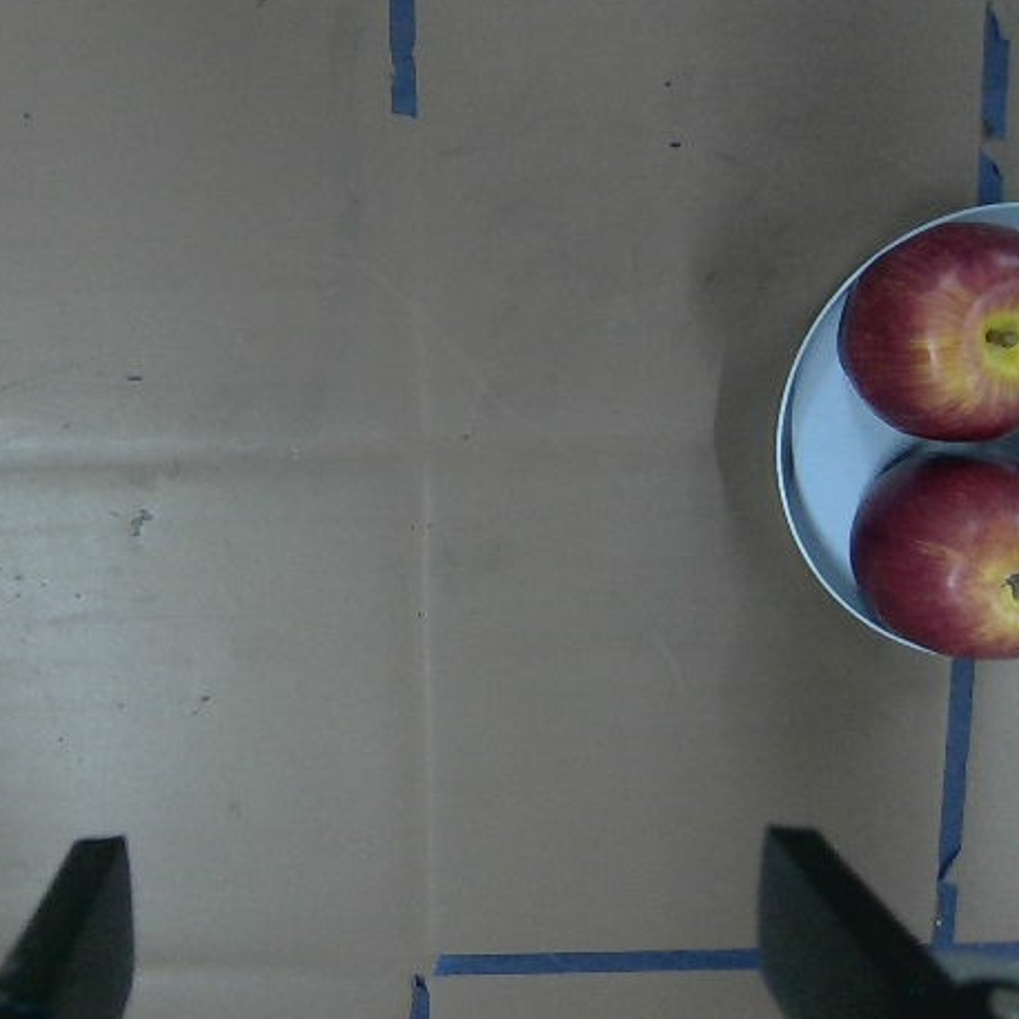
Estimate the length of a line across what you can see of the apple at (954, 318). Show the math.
Actual span ≈ 7.7 cm
Opposite edges: (954, 221), (954, 439)
Apparent span = 439 - 221 = 218 px
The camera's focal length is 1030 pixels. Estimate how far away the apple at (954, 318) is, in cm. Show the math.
Depth = focal length × actual span / apparent span = 1030 × 7.7 / 218 = 36.4 cm
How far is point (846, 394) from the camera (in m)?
0.41
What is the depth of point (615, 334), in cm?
41.9
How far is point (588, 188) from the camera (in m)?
0.41
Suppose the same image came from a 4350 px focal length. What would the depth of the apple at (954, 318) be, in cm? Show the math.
Depth = focal length × actual span / apparent span = 4350 × 7.7 / 218 = 153.6 cm
